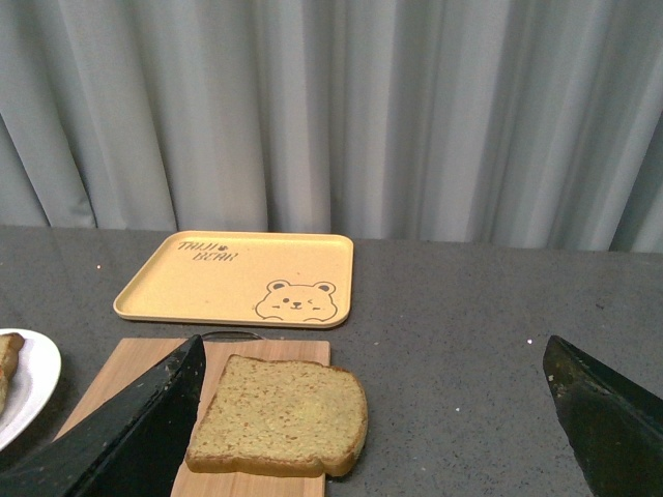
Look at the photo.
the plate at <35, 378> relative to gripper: 305 mm left, 243 mm down, 214 mm forward
